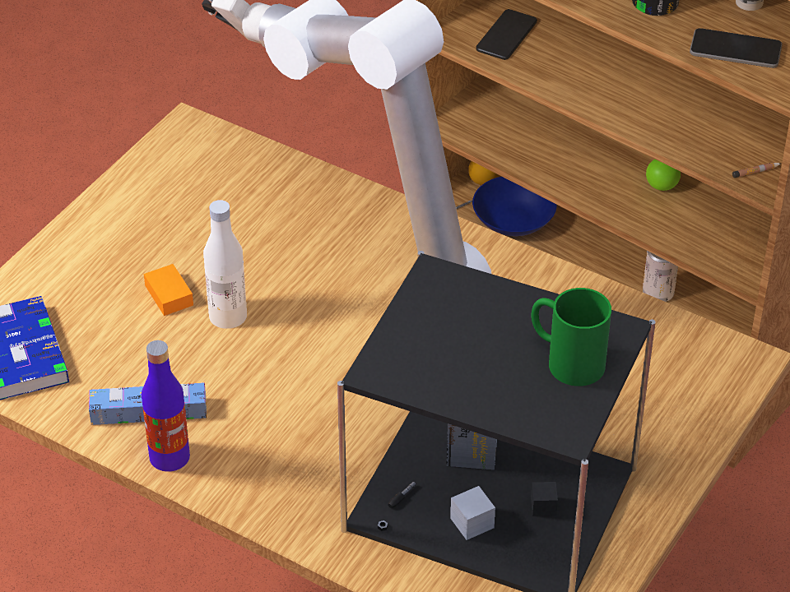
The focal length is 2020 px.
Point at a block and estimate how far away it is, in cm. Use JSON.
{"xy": [168, 289], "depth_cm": 320.0}
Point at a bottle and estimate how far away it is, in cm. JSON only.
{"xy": [224, 270], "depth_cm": 308.8}
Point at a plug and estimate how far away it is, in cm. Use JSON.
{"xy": [400, 496], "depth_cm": 290.6}
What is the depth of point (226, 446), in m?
3.003
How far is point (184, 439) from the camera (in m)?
2.943
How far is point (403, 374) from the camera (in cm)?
268.4
